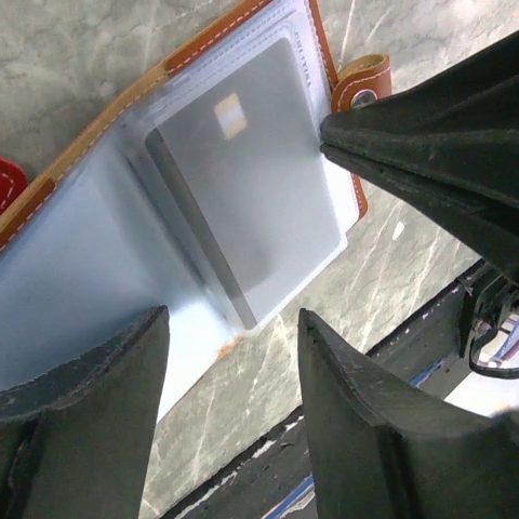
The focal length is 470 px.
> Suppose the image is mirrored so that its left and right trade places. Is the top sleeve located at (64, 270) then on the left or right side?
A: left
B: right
B
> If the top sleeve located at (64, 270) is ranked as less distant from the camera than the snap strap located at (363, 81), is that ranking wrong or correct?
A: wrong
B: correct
B
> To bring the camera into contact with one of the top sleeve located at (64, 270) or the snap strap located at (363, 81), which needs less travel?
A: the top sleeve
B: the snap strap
A
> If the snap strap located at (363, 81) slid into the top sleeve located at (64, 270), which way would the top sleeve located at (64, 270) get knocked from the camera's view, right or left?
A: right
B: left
B
